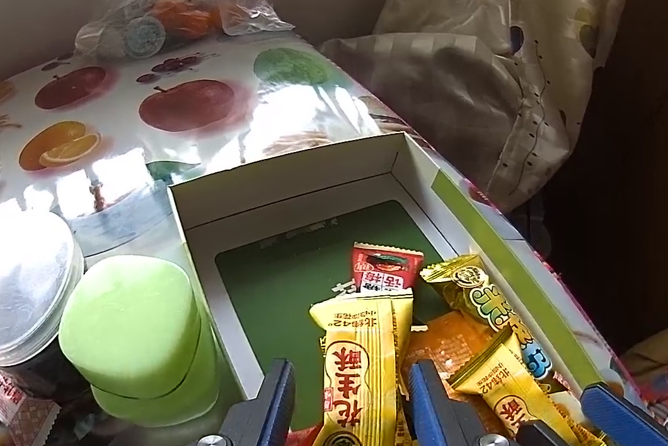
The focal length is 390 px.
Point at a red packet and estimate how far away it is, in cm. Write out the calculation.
Location: (380, 268)
Edge pixels: (351, 267), (420, 267)
Size in pixels = 420 - 351 = 69 px
Real size: about 3.7 cm
Distance from the camera = focal length * real size / size in pixels = 390 * 3.7 / 69 = 20.9 cm
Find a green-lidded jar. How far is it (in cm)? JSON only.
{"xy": [135, 328], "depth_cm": 10.9}
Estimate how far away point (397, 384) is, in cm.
11.6
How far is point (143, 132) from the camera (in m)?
0.256
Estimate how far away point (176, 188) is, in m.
0.178
